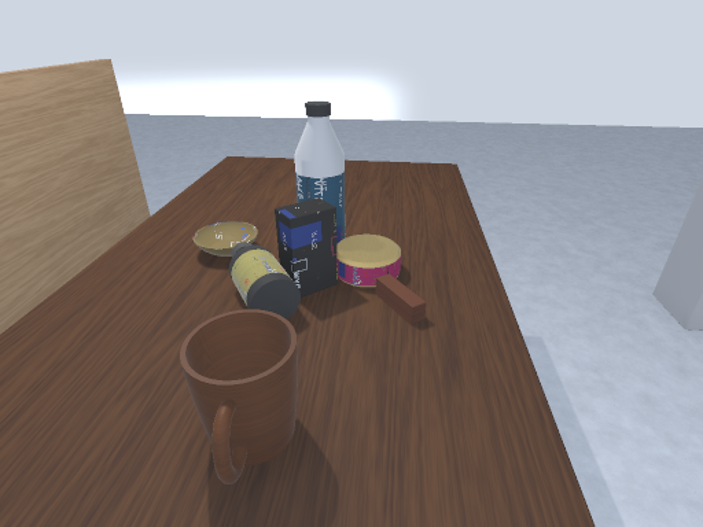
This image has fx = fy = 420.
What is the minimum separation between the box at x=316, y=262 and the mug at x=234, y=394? approx. 140 millimetres
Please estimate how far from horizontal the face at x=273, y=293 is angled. approx. 90°
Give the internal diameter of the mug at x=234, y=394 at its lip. approx. 71 millimetres
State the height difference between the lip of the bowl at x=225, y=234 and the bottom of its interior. approx. 20 millimetres
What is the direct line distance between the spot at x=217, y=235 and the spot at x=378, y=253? approx. 245 millimetres
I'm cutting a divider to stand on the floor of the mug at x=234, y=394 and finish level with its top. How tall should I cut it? approx. 84 millimetres
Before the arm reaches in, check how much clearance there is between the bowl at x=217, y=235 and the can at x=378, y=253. approx. 114 millimetres
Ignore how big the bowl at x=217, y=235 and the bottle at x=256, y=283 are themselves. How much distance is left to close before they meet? approx. 22 millimetres
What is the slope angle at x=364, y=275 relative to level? approx. 90°
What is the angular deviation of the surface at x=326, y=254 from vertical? approx. 0°
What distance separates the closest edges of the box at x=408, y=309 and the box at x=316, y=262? approx. 50 millimetres
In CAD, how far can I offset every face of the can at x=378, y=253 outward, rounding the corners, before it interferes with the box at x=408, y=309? approx. 7 millimetres
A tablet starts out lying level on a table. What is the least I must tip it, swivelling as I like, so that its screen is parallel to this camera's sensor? approx. 60°
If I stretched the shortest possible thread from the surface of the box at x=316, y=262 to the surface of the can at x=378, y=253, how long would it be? approx. 6 millimetres
